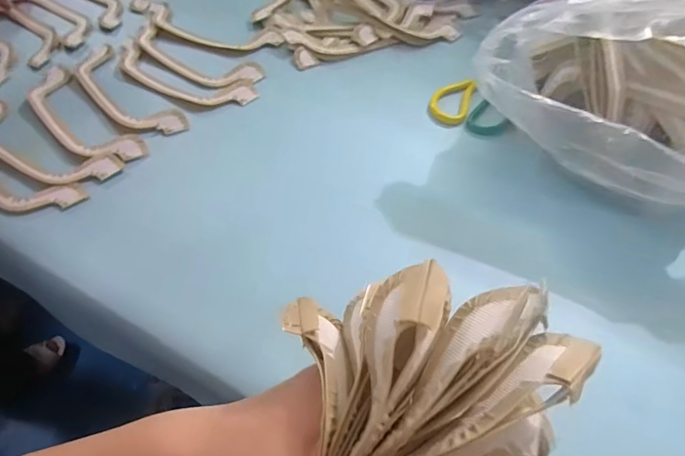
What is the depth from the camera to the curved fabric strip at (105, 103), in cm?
66.2
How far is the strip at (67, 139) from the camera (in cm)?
63.5
